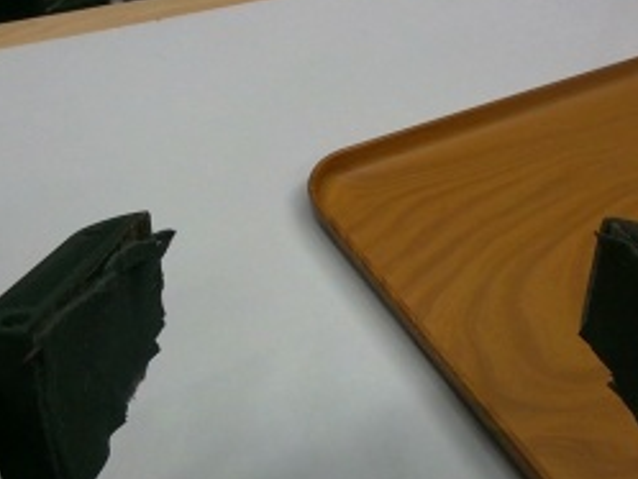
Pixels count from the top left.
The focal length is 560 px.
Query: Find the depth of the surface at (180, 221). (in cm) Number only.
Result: 26.9
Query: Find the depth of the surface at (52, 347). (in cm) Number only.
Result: 6.7
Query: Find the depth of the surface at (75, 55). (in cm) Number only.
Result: 39.3
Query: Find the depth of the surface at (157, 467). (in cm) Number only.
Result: 18.3
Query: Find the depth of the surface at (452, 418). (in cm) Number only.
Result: 19.6
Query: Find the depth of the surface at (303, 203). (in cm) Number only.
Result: 27.8
